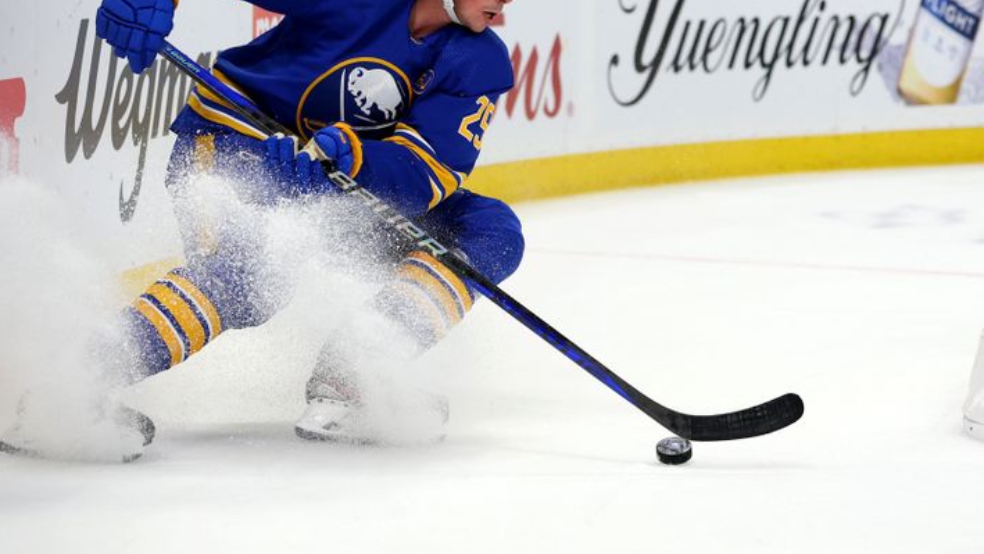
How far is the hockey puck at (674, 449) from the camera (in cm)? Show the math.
Opposite edges: (655, 450), (692, 450)
Physical span ~ 5.9 cm
Apparent span = 692 - 655 = 37 px
Focal length ~ 3510 px
Distance from the camera = focal length * physical span / apparent span = 3510 * 5.9 / 37 = 559.7 cm
